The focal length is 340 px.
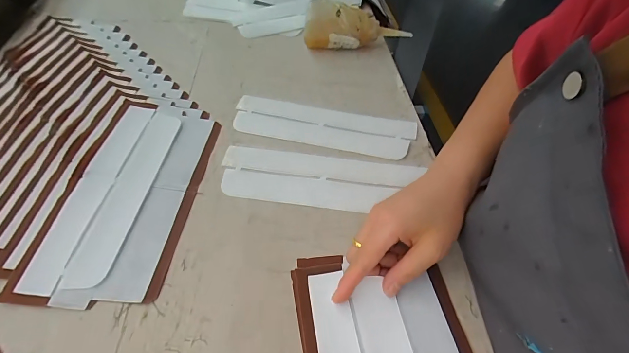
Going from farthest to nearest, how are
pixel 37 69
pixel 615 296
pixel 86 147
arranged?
pixel 37 69 → pixel 86 147 → pixel 615 296

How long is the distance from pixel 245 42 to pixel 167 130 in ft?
0.76

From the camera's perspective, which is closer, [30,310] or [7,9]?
[30,310]

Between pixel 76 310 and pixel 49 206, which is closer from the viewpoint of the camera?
pixel 76 310

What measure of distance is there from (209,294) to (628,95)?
0.31m

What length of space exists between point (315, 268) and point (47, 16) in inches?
24.54

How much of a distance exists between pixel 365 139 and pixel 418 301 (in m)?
0.20

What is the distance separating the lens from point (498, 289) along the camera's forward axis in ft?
0.74

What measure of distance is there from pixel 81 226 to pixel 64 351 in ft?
0.36

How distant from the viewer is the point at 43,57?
472 mm

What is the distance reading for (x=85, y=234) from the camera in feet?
1.02

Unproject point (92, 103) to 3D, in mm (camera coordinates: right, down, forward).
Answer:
(-273, -90, 414)

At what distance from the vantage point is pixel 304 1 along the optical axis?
604mm

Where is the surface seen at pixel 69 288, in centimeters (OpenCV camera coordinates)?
(-20.5, 9.3, 28.1)

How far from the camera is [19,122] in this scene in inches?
15.17

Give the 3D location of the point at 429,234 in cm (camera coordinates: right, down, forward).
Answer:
(8.9, 4.4, 25.9)

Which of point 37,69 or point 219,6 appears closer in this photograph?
point 37,69

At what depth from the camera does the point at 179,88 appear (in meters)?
0.47

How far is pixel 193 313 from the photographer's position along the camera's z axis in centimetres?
27.6

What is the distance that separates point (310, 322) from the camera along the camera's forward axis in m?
0.27

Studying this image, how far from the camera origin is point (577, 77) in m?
0.18

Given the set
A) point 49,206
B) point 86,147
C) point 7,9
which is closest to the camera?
point 49,206

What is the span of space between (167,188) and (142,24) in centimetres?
36.7
